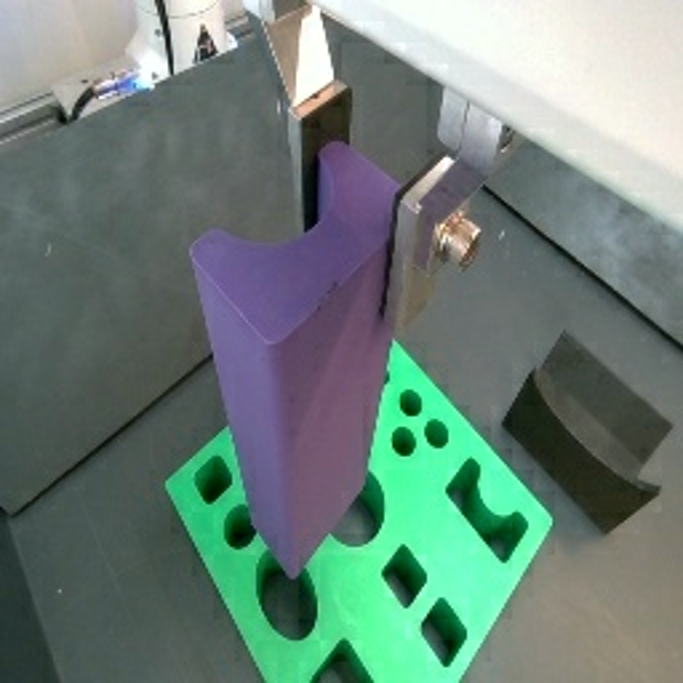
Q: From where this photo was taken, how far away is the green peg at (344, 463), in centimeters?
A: Green peg not visible.
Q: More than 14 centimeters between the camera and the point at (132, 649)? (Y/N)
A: Y.
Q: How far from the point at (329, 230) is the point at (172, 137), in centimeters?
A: 32.5
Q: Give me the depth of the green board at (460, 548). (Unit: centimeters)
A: 32.8
